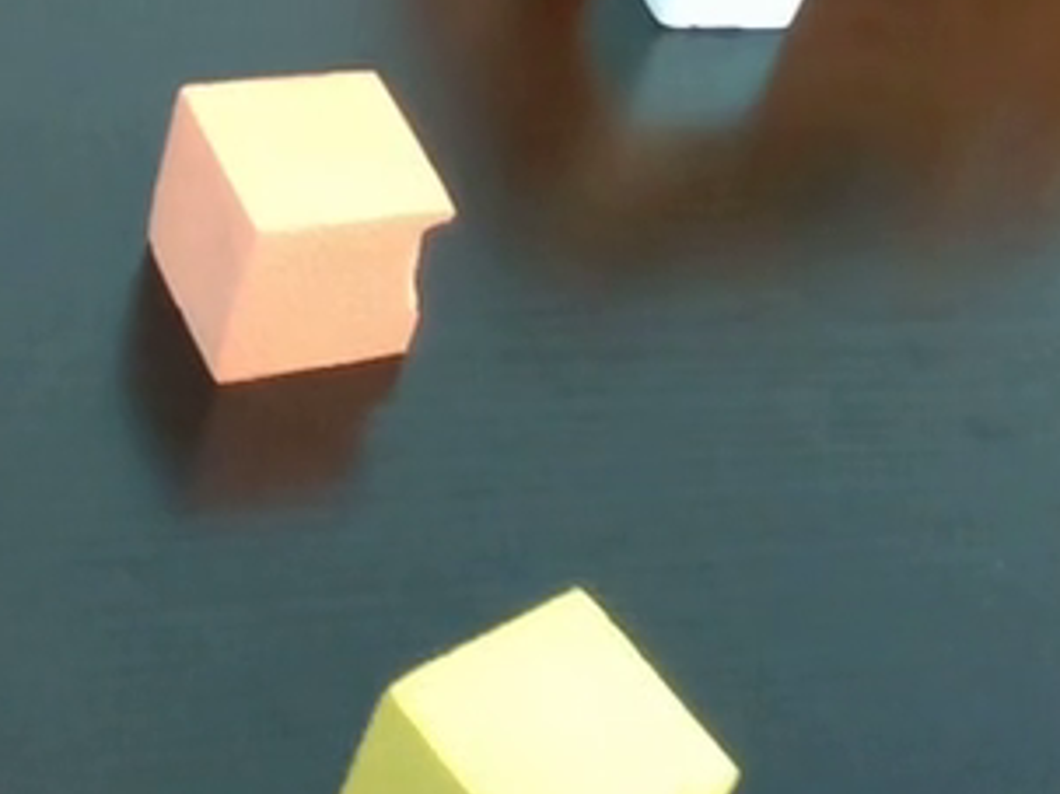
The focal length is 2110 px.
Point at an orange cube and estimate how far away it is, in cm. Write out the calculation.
Pixel: (302, 197)
Endpoints: (285, 78), (318, 370)
Size in the image = sqrt((318 - 285)^2 + (370 - 78)^2) = 294 px
Physical size: about 5.2 cm
Distance = focal length * physical size / size in the image = 2110 * 5.2 / 294 = 37.3 cm
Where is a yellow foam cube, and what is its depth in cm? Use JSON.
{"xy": [533, 792], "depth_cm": 28.0}
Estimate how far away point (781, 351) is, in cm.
42.2
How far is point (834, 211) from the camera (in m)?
0.46
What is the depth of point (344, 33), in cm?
45.1
